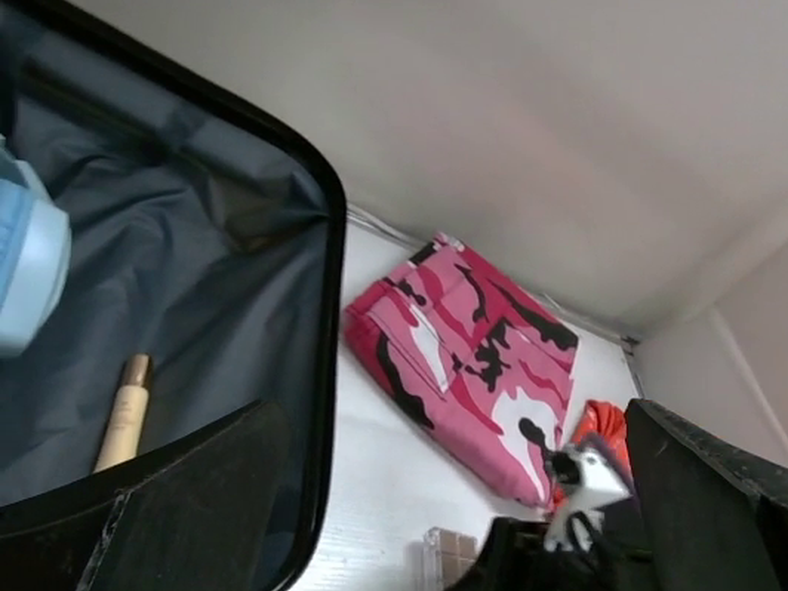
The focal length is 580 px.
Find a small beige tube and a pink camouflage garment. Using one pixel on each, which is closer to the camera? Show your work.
Small beige tube: at (123, 433), depth ~ 37.6 cm
Pink camouflage garment: at (471, 359), depth ~ 65.1 cm
Compare the depths: 37.6 < 65.1
Closer: small beige tube
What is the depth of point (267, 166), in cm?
50.8
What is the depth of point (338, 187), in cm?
51.1
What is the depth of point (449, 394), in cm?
59.5
